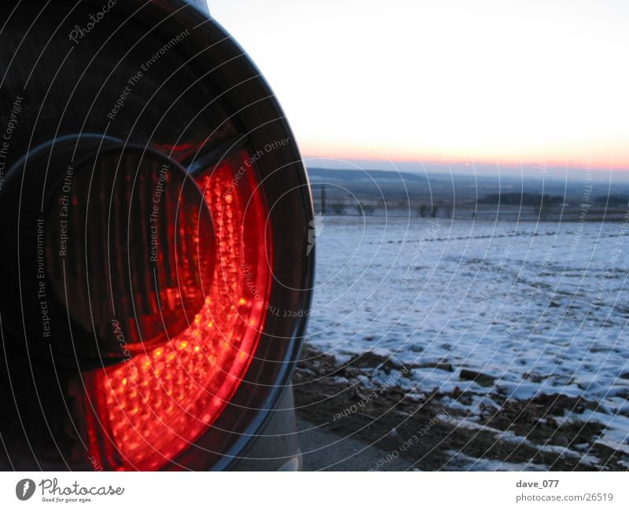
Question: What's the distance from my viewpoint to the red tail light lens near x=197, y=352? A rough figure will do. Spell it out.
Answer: forty-two centimetres

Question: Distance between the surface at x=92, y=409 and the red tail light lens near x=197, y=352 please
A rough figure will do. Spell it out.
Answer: five centimetres

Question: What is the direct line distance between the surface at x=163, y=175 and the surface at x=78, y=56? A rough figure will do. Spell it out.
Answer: six centimetres

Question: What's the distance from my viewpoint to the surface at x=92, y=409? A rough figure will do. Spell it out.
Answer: forty centimetres

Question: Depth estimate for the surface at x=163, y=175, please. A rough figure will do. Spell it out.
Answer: thirty-nine centimetres

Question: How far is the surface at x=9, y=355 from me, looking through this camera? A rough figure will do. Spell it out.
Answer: thirty-eight centimetres

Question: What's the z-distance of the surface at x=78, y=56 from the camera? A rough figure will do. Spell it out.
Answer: forty-one centimetres

